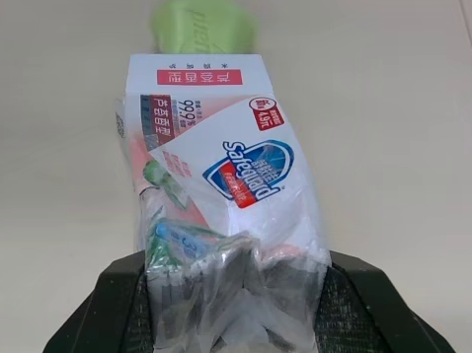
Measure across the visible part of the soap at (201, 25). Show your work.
Real size ≈ 4.9 cm
Edges: (150, 25), (255, 25)
Apparent size = 255 − 150 = 105 px
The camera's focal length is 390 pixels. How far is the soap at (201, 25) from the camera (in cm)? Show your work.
Distance from the camera = focal length × real size / apparent size = 390 × 4.9 / 105 = 18.2 cm
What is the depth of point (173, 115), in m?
0.126
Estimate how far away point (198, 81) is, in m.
0.136
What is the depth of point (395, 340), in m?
0.062
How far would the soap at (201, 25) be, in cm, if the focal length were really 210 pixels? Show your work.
Distance from the camera = focal length × real size / apparent size = 210 × 4.9 / 105 = 9.8 cm
